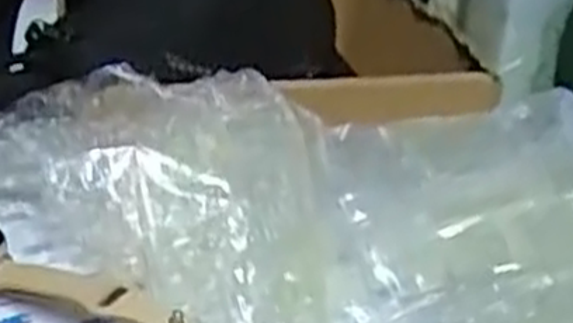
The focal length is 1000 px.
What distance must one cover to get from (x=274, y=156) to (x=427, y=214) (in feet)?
0.230

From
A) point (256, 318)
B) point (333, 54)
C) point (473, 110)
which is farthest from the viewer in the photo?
point (333, 54)

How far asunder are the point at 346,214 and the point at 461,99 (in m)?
0.099

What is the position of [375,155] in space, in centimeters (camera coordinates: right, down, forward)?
(3.8, -0.3, 43.8)

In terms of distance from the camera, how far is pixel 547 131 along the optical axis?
452 mm

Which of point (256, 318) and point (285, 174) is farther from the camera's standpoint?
point (285, 174)

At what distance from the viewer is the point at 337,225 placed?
0.385 m

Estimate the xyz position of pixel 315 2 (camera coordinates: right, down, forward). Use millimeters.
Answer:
(15, -83, 526)

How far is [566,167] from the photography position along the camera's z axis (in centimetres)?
42.6

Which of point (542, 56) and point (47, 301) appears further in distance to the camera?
point (542, 56)

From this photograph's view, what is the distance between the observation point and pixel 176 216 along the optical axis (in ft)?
1.240

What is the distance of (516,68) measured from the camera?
56.8 centimetres

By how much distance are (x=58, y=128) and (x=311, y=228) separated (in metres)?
0.109

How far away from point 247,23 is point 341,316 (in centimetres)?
21.0

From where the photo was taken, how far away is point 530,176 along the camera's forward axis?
16.74 inches

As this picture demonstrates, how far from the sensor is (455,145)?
44.3cm

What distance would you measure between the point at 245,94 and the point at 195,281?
0.103 m

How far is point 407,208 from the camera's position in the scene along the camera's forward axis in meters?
0.412

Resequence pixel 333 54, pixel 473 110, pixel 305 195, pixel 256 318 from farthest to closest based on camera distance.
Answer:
pixel 333 54 → pixel 473 110 → pixel 305 195 → pixel 256 318

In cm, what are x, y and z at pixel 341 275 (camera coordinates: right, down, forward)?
(2.1, 4.3, 38.0)

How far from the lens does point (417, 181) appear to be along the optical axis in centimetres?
42.4

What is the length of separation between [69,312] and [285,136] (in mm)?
106

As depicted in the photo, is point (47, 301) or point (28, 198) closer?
point (47, 301)
